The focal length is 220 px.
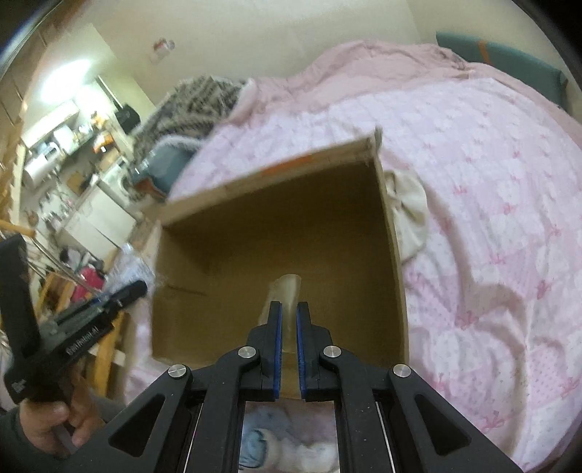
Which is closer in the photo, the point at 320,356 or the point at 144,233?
the point at 320,356

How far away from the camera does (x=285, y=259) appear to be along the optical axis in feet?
0.958

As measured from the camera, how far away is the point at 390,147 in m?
0.382

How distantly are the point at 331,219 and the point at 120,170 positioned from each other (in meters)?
3.158

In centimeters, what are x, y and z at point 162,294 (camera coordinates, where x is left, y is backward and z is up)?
(17.0, -26.3, -5.7)

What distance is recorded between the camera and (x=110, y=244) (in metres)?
1.989

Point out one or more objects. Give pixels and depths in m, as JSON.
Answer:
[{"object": "cream cloth", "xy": [407, 214], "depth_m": 0.266}, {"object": "blue soft toy", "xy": [255, 442], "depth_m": 0.148}]

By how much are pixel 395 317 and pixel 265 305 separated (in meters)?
0.159

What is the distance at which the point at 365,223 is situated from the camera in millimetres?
254

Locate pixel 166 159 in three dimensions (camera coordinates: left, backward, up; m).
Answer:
(0.370, -0.561, 0.279)

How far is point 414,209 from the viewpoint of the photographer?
26.0 centimetres

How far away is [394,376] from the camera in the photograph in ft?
0.204

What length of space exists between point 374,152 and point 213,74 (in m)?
1.681

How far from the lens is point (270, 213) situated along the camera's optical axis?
0.840 ft

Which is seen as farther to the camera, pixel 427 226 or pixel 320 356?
pixel 427 226

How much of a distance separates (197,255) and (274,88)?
1.222 meters

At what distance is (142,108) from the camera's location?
2293 mm

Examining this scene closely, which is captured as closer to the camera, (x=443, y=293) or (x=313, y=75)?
(x=443, y=293)
